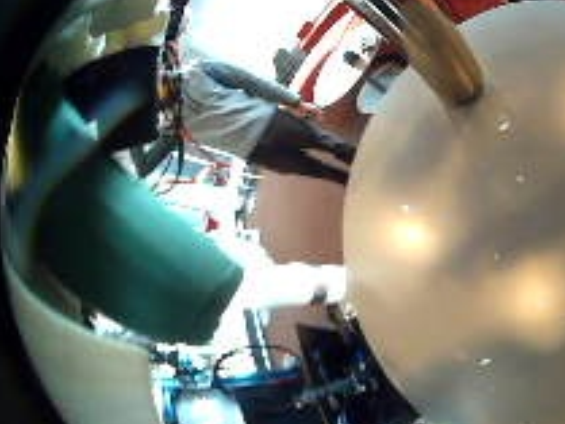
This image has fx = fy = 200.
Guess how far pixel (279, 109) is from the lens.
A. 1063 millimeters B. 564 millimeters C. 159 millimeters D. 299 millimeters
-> A.
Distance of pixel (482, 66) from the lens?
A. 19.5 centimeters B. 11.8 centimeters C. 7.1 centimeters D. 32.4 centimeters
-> A.
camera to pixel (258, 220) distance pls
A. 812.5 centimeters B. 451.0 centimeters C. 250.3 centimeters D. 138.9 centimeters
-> B.
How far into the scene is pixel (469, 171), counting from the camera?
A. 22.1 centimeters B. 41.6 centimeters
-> A.
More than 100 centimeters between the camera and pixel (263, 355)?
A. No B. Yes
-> B.
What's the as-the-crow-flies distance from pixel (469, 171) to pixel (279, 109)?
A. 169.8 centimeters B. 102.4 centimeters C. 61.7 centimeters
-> B.
